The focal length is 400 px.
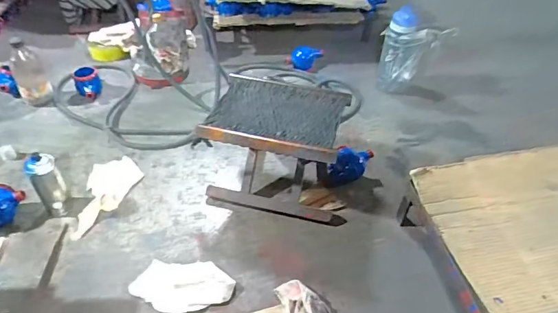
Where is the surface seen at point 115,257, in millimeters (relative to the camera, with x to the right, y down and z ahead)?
(-382, 236, 935)

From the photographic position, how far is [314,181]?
1117 mm

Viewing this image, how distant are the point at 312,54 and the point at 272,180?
24.44 inches

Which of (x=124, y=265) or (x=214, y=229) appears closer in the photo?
(x=124, y=265)

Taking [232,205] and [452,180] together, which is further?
[232,205]

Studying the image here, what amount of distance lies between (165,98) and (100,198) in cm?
47.3

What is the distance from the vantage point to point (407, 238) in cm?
101.3

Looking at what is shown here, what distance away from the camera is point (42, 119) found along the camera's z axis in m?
1.31

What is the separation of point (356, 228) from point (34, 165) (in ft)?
2.57

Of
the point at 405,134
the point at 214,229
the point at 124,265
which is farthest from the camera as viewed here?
the point at 405,134

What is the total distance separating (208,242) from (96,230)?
28.4 cm

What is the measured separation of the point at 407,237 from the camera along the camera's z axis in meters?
1.01

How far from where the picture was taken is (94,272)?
2.974 feet

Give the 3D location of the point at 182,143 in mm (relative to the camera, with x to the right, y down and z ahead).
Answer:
(-298, -41, 1231)

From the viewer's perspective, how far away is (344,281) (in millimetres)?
895

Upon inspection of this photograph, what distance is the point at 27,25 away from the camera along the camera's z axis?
183.5 centimetres

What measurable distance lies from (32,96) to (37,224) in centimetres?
52.5

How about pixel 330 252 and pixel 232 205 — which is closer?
pixel 330 252

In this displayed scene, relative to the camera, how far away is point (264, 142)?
2.989 ft

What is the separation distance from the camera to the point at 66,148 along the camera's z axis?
120.2 cm

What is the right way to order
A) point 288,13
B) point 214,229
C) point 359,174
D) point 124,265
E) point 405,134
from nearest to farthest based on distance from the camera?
point 124,265 < point 214,229 < point 359,174 < point 405,134 < point 288,13

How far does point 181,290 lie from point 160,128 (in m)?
0.61

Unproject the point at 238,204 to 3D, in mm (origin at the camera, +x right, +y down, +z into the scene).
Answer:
(-107, 127, 1058)
